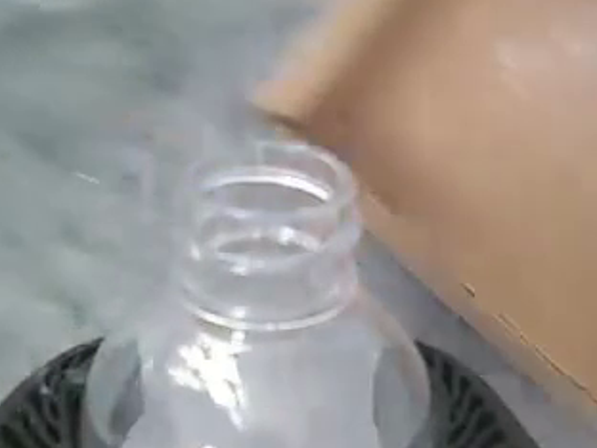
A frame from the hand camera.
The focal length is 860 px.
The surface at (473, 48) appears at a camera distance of 9.5 in.
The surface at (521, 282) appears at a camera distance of 9.5 in.
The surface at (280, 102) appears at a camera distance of 7.1 in.
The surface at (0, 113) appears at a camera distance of 9.0 in.
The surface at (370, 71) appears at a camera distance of 9.4 in.
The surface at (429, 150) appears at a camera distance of 9.4 in.
